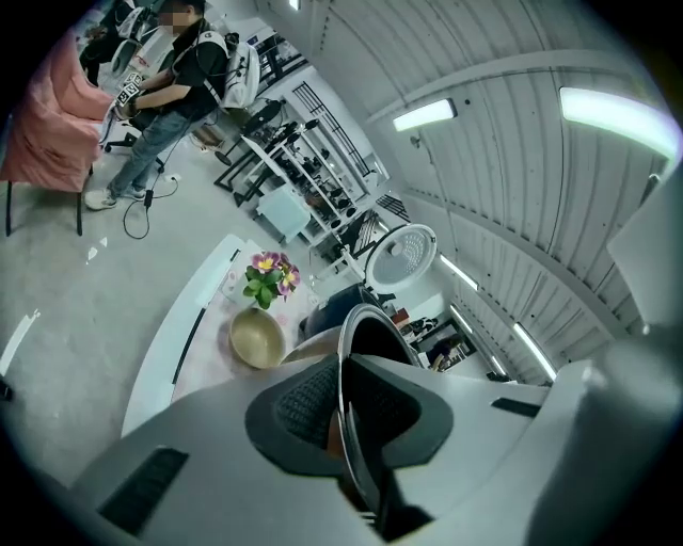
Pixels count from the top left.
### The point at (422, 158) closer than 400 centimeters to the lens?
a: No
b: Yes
b: Yes

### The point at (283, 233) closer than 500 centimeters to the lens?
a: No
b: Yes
b: Yes

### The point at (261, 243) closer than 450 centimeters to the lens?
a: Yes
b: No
a: Yes

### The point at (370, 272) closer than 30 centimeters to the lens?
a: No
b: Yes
a: No

